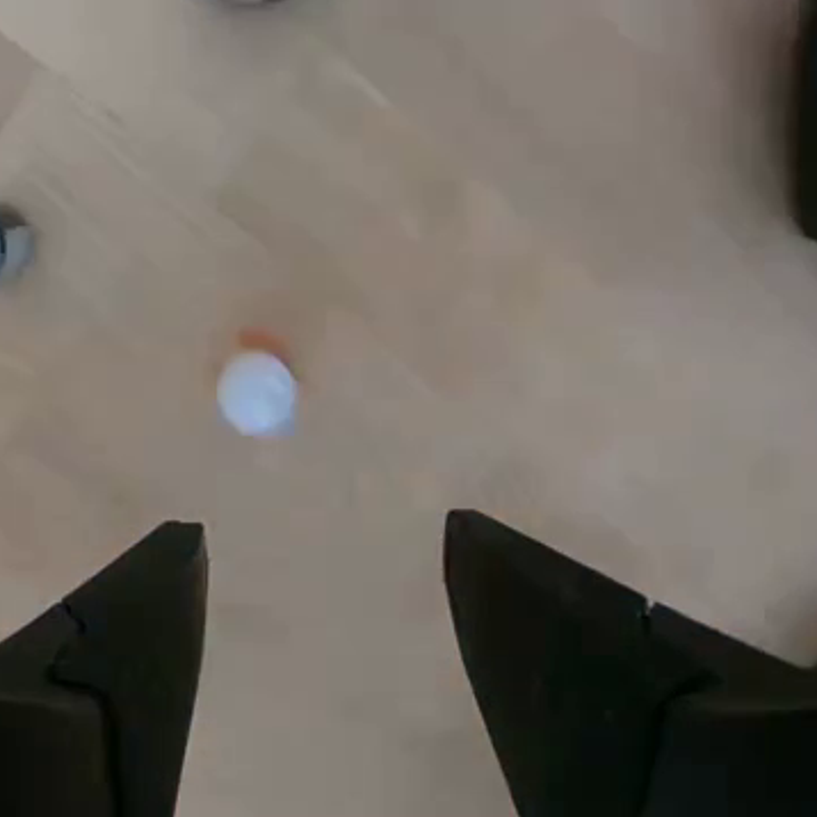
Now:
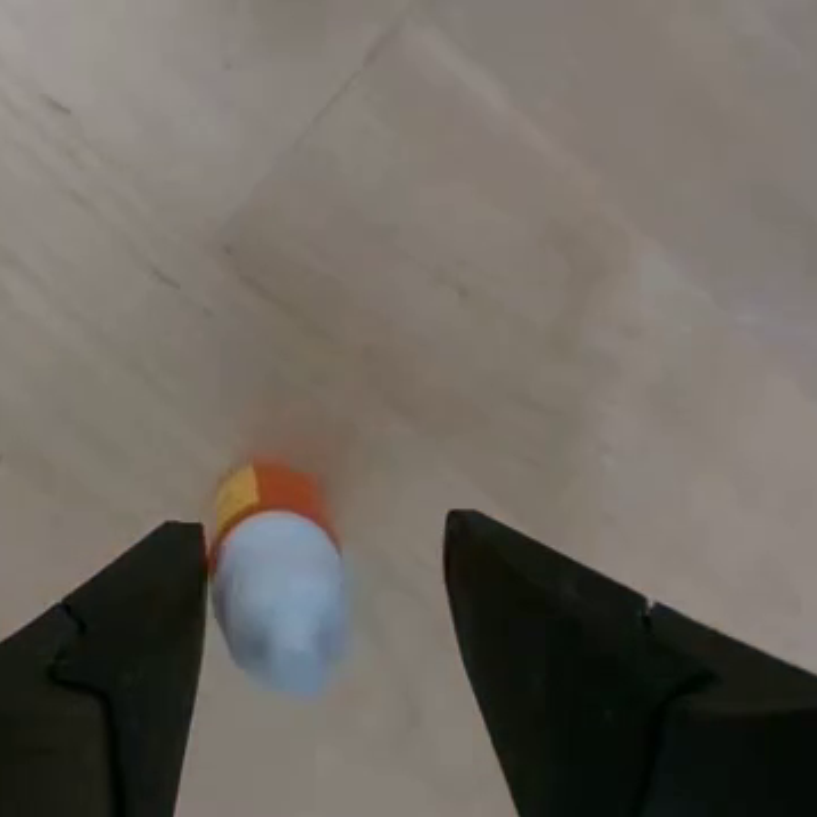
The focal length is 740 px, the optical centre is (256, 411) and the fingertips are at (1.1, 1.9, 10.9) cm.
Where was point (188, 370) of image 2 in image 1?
[199, 277]
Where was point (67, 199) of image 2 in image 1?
[121, 172]
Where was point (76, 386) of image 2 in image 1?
[130, 288]
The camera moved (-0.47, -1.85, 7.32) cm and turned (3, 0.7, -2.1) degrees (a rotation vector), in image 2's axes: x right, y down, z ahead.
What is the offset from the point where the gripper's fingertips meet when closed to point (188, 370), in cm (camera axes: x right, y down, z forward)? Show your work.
Same point in image 1: (199, 277)
Lens distortion: small
Corrected for the turn = (199, 277) rotated by (-3, -0.7, 2.1) degrees = (195, 314)
Shift in y = 314 - 370 = -56 px
Pixels from centre = 314 - 411 = -97 px
Depth = (focal length * move down - pixels from centre * move ahead) / shift = (740 * (-1.85) - (-97) * 7.32) / (-56) = (-1369 - (-710.04)) / (-56) = -658.96 / (-56) = 11.8 cm
Right of the camera = (x - centre x) * depth / focal length = (188 - 256) * 11.8 / 740 = -1.1 cm
Down from the camera = (y - centre y) * depth / focal length = (370 - 411) * 11.8 / 740 = -0.7 cm
Offset = (right, down, depth) - fingertips = (-1.1, -0.7, 11.8) - (1.1, 1.9, 10.9) = (-2.2, -2.6, 0.9) cm
Between the fingers? no
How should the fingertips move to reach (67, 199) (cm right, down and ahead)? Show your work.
Same point in image 1: (121, 172)
Lens distortion: small
Corrected for the turn = (121, 172) rotated by (-3, -0.7, 2.1) degrees = (122, 209)
Shift in x = 122 - 67 = 55 px
Pixels from centre = 122 - 256 = -134 px
Depth = (focal length * move right - pixels from centre * move ahead) / shift = (740 * (-0.47) - (-134) * 7.32) / 55 = (-347.8 - (-980.88)) / 55 = 633.08 / 55 = 11.5 cm
Right of the camera = (x - centre x) * depth / focal length = (67 - 256) * 11.5 / 740 = -2.9 cm
Down from the camera = (y - centre y) * depth / focal length = (199 - 411) * 11.5 / 740 = -3.3 cm
Offset = (right, down, depth) - fingertips = (-2.9, -3.3, 11.5) - (1.1, 1.9, 10.9) = (-4.0, -5.2, 0.6) cm
Between the fingers? no
